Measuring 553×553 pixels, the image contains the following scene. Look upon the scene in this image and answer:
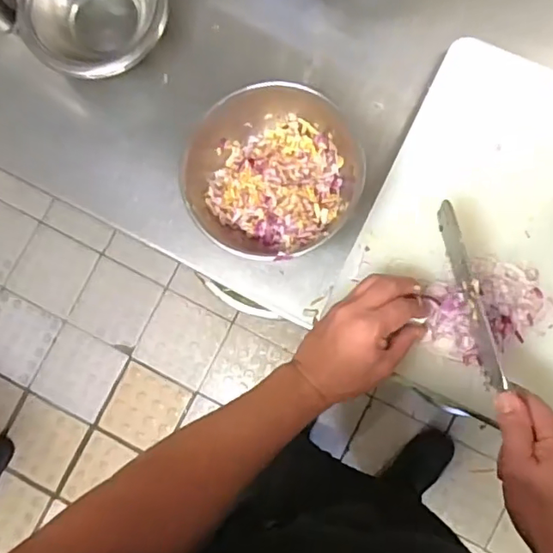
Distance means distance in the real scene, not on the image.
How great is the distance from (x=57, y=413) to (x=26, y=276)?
1.206 ft

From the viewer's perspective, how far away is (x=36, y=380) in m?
1.431

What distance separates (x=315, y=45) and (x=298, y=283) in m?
0.264

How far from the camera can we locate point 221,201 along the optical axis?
54.5 centimetres

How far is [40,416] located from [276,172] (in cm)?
115.9

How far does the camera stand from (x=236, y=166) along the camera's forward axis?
0.553 m

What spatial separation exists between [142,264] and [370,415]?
0.701 m

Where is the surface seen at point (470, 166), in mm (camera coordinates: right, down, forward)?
(196, -111, 531)

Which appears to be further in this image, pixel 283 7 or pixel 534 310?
pixel 283 7

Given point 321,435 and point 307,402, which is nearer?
point 307,402

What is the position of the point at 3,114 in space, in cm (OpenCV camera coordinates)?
(-30.3, -18.0, 63.1)

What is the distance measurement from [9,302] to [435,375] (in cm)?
127.2

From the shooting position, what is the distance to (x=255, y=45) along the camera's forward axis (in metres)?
0.600

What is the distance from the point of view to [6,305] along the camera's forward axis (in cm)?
146.8

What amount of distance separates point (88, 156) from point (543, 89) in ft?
1.676

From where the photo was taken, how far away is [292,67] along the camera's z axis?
587 millimetres

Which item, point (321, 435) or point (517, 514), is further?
point (321, 435)

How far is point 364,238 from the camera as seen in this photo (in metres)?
0.539

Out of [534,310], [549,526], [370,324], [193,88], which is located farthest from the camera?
[193,88]

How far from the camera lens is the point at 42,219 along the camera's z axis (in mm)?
1483

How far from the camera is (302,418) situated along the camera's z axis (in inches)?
17.90

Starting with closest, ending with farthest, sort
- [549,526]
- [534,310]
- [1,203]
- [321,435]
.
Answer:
[549,526], [534,310], [321,435], [1,203]

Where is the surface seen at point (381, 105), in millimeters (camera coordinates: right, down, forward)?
(113, -183, 572)
